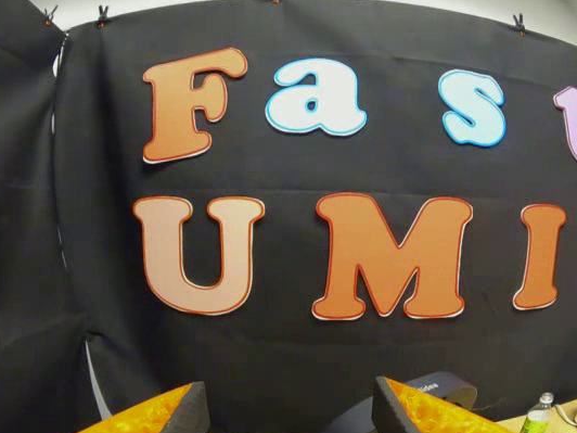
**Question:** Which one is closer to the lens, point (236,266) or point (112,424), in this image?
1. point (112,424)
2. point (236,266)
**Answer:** 1.

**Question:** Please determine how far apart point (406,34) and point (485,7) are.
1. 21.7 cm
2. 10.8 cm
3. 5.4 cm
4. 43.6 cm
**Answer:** 4.

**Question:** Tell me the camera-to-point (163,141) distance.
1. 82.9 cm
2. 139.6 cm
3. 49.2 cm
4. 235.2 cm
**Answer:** 1.

